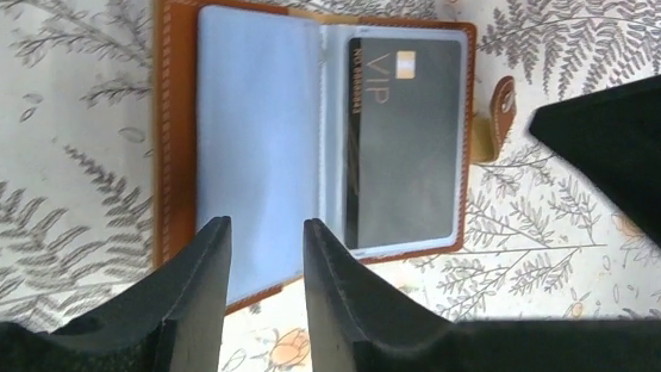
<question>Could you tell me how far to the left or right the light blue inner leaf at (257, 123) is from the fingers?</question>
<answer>left 0.4 cm</answer>
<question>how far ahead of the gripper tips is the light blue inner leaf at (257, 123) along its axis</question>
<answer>3.4 cm</answer>
